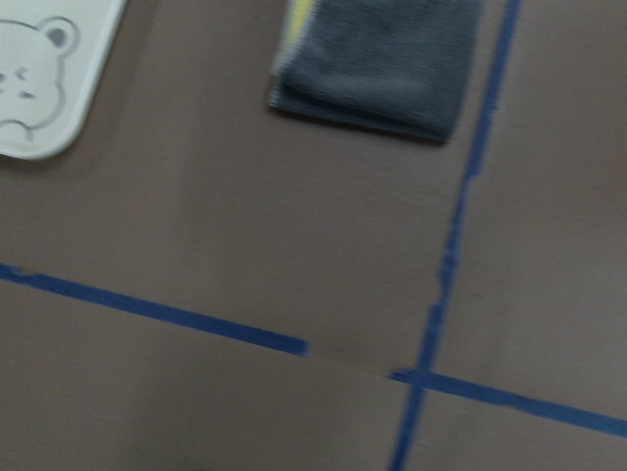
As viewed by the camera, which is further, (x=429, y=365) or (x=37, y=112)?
(x=37, y=112)

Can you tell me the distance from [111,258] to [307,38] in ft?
0.63

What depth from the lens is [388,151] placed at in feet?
0.98

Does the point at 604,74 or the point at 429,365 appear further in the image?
the point at 604,74

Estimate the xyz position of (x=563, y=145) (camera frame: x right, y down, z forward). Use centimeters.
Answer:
(16.4, -5.8, 29.8)

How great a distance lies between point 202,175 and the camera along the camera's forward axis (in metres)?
0.30

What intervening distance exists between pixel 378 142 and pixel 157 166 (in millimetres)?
148

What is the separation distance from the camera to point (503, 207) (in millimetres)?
294

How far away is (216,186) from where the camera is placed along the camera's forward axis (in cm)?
30.0

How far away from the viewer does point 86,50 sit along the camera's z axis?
1.012 feet

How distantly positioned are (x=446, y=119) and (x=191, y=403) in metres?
0.24

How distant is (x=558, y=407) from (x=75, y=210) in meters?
0.33

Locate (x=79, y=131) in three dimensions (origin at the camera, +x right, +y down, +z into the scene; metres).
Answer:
(-0.159, -0.069, 0.306)

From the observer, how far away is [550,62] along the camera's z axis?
0.30 meters

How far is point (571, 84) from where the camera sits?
30.3 cm

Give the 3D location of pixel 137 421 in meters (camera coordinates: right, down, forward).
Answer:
(-0.111, 0.117, 0.283)

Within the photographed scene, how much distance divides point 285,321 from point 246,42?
0.620ft

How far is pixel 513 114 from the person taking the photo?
0.30 m

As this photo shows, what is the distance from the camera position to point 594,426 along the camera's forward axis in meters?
0.28

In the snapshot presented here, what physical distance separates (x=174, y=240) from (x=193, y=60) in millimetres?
125
